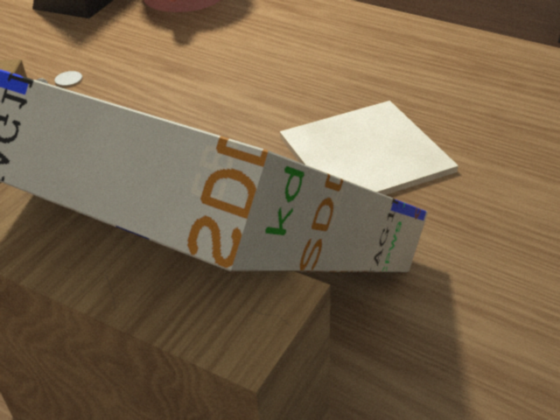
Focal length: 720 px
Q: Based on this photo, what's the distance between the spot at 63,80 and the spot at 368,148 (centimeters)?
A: 23.3cm.
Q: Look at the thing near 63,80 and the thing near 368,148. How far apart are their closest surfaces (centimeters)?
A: 16.4cm.
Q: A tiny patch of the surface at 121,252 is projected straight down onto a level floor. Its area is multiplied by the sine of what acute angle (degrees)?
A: 90 degrees.
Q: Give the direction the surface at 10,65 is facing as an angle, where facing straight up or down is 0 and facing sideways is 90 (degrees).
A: 0 degrees.
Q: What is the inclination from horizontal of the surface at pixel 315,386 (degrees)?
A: 90 degrees.
